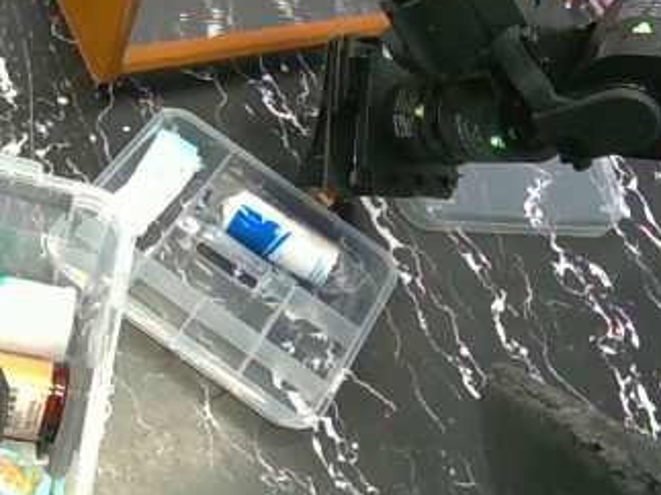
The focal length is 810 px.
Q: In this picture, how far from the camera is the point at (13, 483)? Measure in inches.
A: 15.5in
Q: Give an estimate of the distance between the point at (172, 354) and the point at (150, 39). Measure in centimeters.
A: 25.8cm
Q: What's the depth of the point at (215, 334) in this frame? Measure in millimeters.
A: 522mm
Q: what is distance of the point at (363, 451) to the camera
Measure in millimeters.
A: 527mm
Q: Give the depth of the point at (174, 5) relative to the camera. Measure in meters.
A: 0.643m
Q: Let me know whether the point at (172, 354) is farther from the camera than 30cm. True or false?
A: true
